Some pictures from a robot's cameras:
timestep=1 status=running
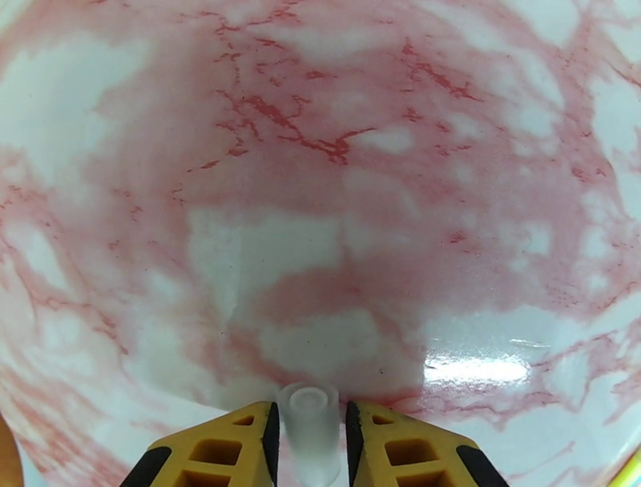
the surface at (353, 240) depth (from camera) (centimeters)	7.5
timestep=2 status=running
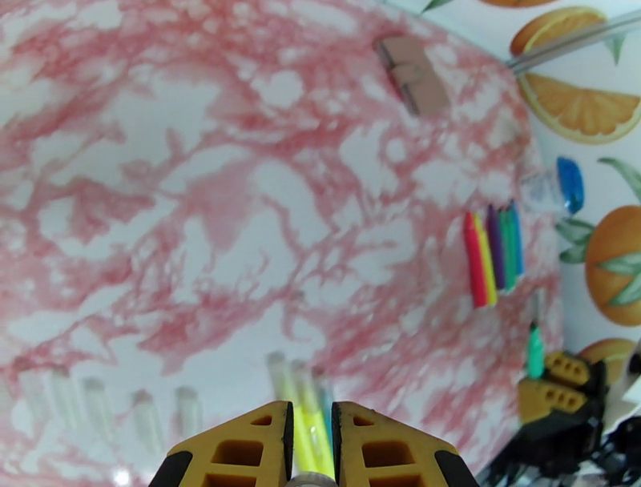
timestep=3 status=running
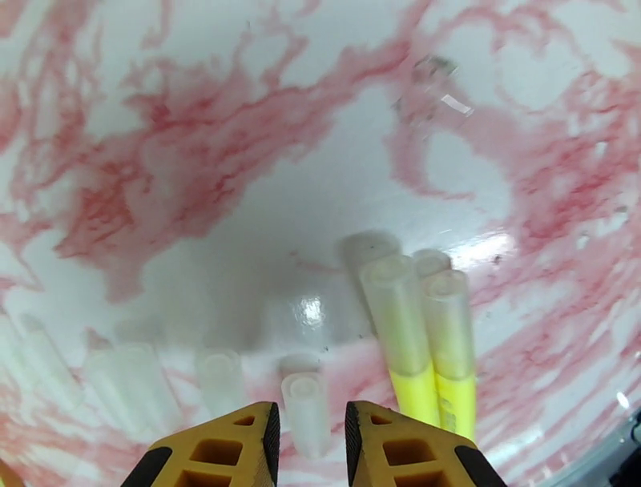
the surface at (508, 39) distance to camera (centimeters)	7.1
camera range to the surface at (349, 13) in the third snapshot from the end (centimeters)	6.0
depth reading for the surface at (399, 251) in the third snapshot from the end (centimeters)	7.5
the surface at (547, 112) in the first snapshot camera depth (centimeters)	6.1
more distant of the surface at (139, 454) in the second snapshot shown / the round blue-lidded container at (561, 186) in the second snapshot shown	round blue-lidded container at (561, 186) in the second snapshot shown
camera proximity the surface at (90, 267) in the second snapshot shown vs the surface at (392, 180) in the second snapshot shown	surface at (90, 267) in the second snapshot shown
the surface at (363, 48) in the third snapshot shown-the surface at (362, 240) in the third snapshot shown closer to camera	surface at (363, 48) in the third snapshot shown
